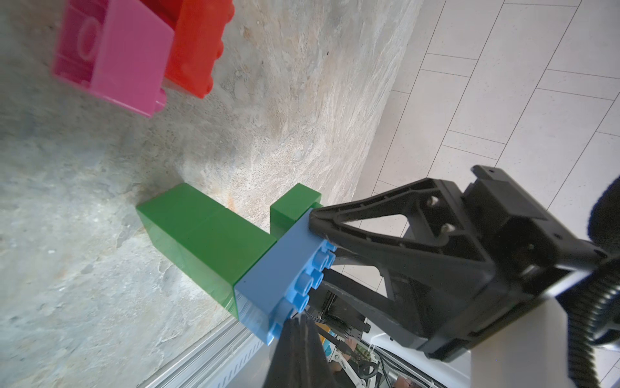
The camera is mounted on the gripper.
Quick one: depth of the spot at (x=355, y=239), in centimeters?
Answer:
11 centimeters.
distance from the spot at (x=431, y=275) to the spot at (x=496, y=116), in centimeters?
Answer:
My estimate is 63 centimeters.
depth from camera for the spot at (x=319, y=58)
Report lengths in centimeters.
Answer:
It's about 21 centimeters away.
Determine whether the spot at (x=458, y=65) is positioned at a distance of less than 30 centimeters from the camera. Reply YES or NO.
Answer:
NO.
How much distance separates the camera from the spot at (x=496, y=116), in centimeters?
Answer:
It's roughly 52 centimeters from the lens.
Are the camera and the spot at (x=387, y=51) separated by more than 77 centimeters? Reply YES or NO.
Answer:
NO.
